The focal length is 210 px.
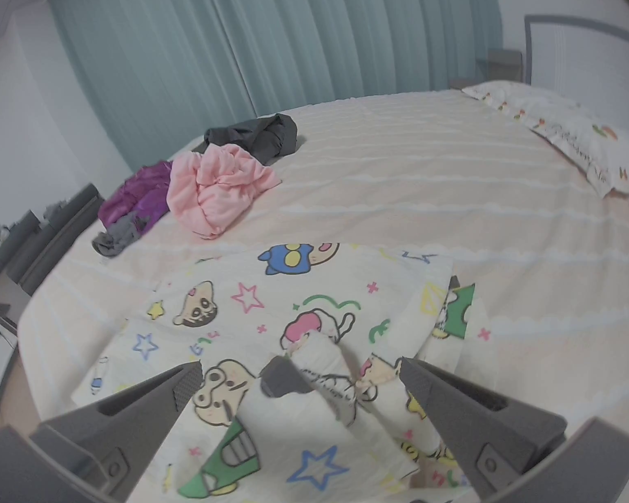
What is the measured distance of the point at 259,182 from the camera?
1.158 feet

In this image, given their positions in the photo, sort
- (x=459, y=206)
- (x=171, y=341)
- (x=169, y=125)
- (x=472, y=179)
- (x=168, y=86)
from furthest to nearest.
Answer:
(x=169, y=125) > (x=168, y=86) > (x=472, y=179) > (x=459, y=206) > (x=171, y=341)

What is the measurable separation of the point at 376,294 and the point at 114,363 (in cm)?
21.8

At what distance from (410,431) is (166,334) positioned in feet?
0.61

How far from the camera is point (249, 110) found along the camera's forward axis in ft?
4.17

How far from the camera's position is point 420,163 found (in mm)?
322

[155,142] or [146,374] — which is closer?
[146,374]

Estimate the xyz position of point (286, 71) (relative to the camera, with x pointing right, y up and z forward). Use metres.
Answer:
(-0.152, 1.114, 1.066)

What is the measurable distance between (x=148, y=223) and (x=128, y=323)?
329 mm

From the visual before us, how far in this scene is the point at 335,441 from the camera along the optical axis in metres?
0.07

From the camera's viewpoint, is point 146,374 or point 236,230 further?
point 236,230

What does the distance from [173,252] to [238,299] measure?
22.3 cm

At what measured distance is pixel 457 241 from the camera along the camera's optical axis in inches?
7.88

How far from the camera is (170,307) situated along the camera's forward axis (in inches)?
6.59

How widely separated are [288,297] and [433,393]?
10.5 centimetres

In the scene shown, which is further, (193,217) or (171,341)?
(193,217)

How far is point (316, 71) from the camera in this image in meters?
1.05

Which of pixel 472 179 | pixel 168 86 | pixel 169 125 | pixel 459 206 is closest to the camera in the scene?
pixel 459 206

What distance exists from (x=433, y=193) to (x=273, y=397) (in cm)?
29.2

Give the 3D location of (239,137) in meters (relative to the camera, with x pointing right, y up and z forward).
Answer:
(-0.153, 0.243, 0.399)

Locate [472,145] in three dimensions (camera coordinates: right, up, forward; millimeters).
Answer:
(319, 211, 344)

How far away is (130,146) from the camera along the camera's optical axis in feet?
5.06

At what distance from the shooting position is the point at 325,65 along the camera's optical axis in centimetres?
102.2
